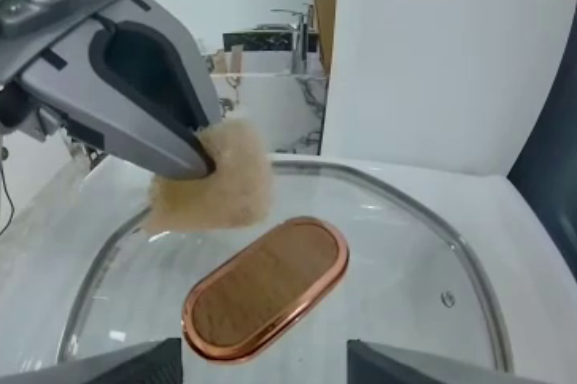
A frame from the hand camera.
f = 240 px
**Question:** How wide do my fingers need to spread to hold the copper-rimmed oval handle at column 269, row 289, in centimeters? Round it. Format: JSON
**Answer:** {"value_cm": 4}

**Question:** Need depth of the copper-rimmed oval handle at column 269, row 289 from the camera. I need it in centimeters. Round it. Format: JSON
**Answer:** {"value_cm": 9}

